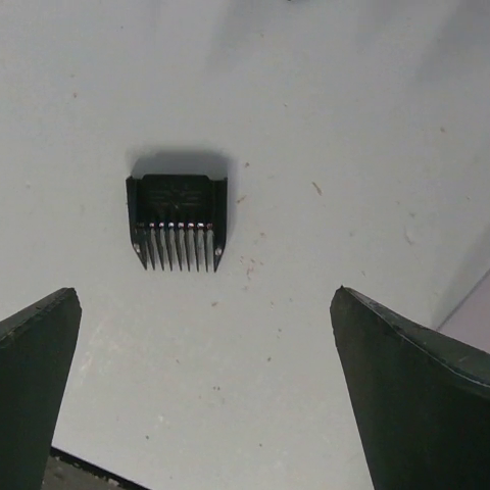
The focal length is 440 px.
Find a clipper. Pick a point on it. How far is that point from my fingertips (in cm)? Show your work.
Where the fingertips would meet: pixel (205, 297), depth ≈ 14.9 cm
Clipper: pixel (177, 203), depth ≈ 21.3 cm
Forward = object depth - fingertip depth = 21.3 - 14.9 = 6.4 cm
Right of the fingertips ≈ -1.4 cm
Down from the fingertips ≈ -3.8 cm
Straight-line distance = √(forward² + right² + down²) = √(6.4² + (-1.4)² + (-3.8)²) = 7.6 cm
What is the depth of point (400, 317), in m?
0.113
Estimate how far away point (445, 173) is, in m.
0.207
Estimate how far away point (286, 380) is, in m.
0.263
